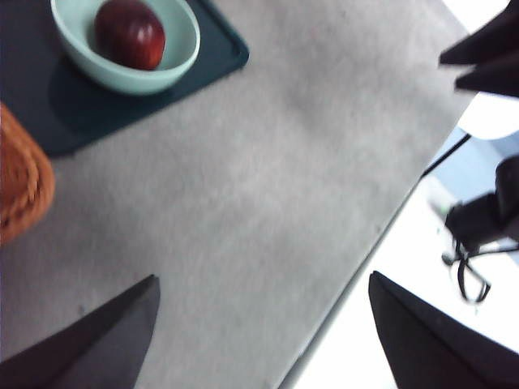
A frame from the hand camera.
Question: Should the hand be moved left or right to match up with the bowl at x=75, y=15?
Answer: It's left for the bowl at x=75, y=15.

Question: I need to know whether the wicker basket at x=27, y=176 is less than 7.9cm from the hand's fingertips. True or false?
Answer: False.

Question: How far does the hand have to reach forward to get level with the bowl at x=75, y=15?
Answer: 0.271m forward.

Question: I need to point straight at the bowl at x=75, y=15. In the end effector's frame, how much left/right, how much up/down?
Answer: Move 0.176m left and 0.107m up.

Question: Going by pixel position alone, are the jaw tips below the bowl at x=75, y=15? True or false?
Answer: True.

